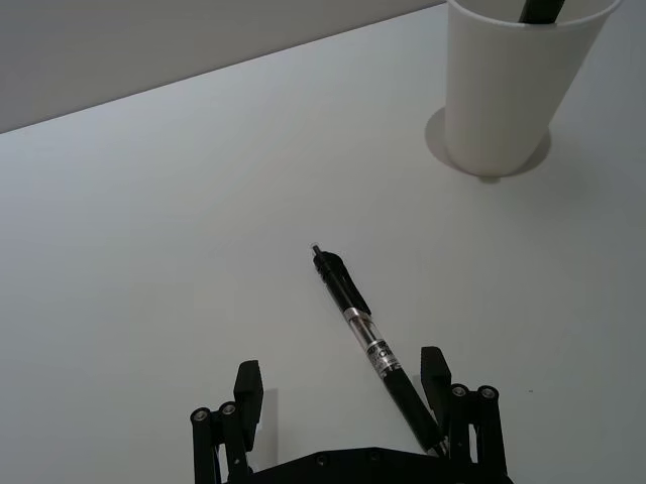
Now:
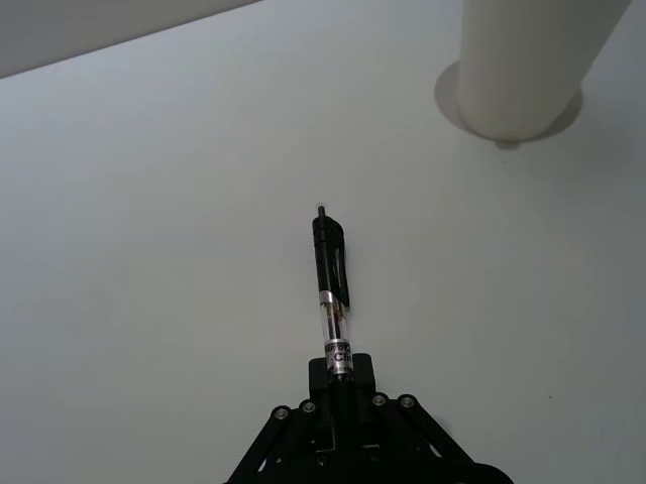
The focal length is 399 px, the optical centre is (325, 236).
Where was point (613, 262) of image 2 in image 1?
[581, 279]
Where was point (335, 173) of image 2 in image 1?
[340, 205]
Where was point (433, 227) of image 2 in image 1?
[427, 251]
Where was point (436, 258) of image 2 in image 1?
[430, 278]
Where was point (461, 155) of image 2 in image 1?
[450, 189]
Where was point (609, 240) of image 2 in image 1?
[577, 260]
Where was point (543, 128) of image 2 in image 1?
[519, 165]
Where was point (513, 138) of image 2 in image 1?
[493, 174]
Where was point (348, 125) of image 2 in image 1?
[350, 163]
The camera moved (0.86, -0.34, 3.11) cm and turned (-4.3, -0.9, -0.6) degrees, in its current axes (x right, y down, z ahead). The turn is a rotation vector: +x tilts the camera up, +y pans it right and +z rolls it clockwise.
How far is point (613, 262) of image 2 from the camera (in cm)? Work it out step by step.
In image 1: (581, 279)
Lens distortion: small
Without the rotation = (581, 279) rotated by (4.3, 0.9, 0.6) degrees = (588, 252)
Disparity in x = 588 - 613 = -25 px
Pixels from centre = 588 - 325 = 263 px
Depth = (focal length * move right - pixels from centre * move ahead) / disparity = (399 * 0.86 - 263 * 3.11) / (-25) = (343.14 - 817.93) / (-25) = -474.79 / (-25) = 19.0 cm
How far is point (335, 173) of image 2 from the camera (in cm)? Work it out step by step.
In image 1: (340, 205)
Lens distortion: small
Without the rotation = (340, 205) rotated by (4.3, 0.9, 0.6) degrees = (347, 175)
Disparity in x = 347 - 335 = 12 px
Pixels from centre = 347 - 325 = 22 px
Depth = (focal length * move right - pixels from centre * move ahead) / disparity = (399 * 0.86 - 22 * 3.11) / 12 = (343.14 - 68.42) / 12 = 274.72 / 12 = 22.9 cm
